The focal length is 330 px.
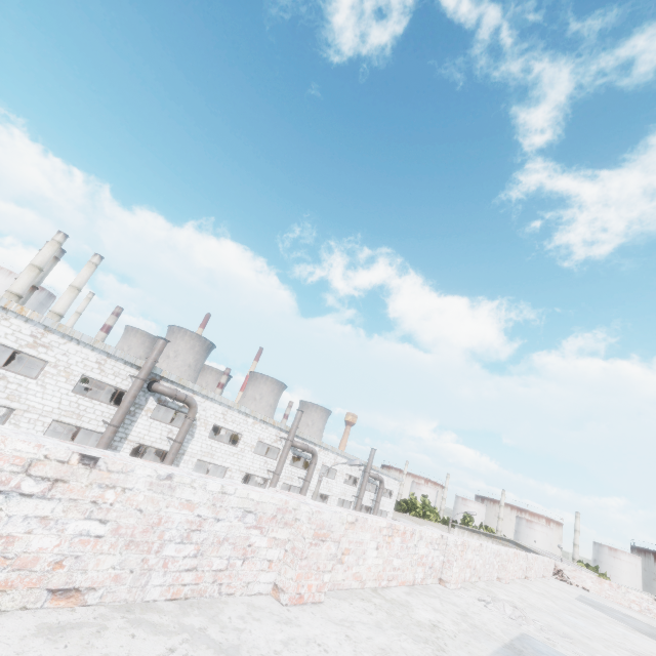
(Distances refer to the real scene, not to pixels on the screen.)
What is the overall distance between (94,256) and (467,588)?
84656mm

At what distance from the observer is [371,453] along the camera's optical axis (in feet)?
123

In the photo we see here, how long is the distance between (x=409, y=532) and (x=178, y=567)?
389 centimetres

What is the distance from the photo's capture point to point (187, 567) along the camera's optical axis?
245 cm

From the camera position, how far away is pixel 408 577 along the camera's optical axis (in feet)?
16.8

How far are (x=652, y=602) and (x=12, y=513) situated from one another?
2505 cm

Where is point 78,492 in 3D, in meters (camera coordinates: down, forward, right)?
(0.98, 1.95, -1.48)

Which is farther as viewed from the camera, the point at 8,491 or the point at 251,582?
the point at 251,582

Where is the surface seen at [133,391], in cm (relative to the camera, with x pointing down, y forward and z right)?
(360, 1875, -1110)

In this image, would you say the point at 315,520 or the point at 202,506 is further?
the point at 315,520

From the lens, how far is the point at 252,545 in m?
2.89

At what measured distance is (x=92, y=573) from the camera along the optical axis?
2004 mm

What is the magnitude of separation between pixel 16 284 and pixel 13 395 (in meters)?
62.6

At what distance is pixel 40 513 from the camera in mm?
1819

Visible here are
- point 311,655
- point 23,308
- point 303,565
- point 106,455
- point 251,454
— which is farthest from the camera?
point 251,454

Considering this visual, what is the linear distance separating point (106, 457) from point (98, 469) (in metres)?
0.08

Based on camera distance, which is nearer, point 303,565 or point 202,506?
point 202,506

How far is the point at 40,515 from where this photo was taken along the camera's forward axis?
1819 millimetres

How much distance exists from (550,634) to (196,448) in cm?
2195

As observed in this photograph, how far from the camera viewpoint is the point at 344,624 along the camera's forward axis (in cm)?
300

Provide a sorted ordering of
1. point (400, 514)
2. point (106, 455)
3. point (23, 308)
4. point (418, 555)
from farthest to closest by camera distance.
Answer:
1. point (400, 514)
2. point (23, 308)
3. point (418, 555)
4. point (106, 455)

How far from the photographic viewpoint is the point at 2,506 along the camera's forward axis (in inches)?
67.2

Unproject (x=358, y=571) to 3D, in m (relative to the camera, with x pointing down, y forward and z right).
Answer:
(3.04, 4.09, 0.38)
